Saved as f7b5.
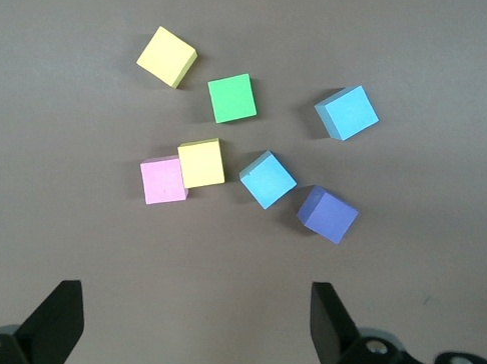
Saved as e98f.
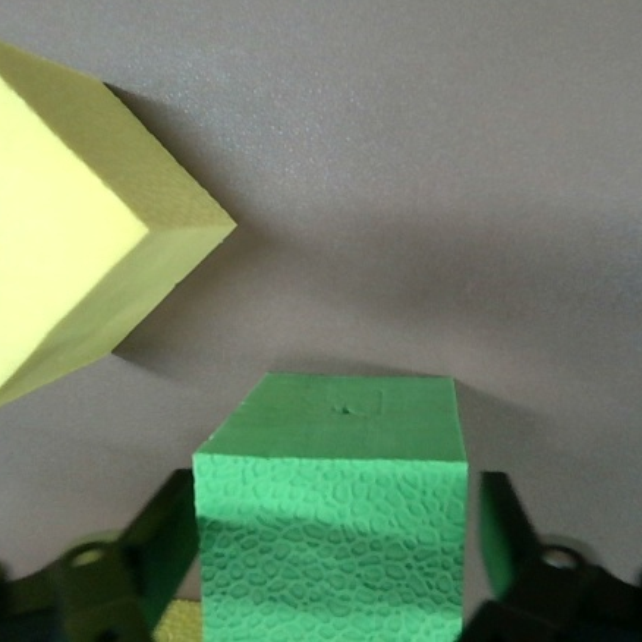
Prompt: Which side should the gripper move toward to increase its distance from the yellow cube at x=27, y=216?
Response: right

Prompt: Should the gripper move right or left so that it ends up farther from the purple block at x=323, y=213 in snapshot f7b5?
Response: left

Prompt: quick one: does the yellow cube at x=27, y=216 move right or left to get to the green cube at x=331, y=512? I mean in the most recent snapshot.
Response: right

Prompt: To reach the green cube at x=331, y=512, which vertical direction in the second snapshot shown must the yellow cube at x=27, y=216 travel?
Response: down

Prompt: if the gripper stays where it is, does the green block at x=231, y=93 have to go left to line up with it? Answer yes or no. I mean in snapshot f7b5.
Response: yes

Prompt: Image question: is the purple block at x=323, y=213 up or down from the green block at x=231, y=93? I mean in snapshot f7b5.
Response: down

